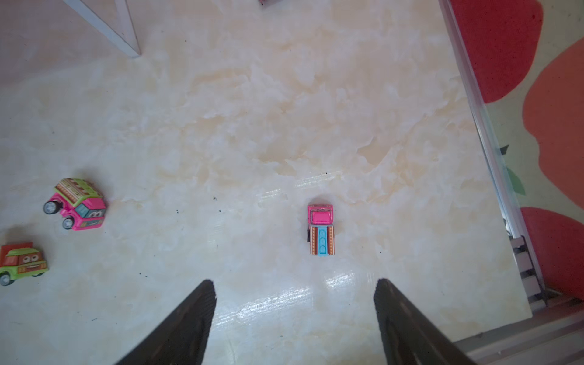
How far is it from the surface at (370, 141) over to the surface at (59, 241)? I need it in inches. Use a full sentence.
The surface at (370, 141) and the surface at (59, 241) are 15.0 inches apart.
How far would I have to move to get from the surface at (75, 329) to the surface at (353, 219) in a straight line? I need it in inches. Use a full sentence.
The Euclidean distance from the surface at (75, 329) to the surface at (353, 219) measures 13.2 inches.
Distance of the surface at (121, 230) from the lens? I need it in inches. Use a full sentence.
From the lens, the surface at (121, 230) is about 9.3 inches away.
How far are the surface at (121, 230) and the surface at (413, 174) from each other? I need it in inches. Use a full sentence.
The surface at (413, 174) lies at a distance from the surface at (121, 230) of about 13.9 inches.
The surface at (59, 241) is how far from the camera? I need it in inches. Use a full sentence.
From where the picture was taken, the surface at (59, 241) is about 9.2 inches away.
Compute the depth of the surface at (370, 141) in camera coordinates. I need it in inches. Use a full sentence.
The surface at (370, 141) lies at roughly 10.0 inches from the camera.
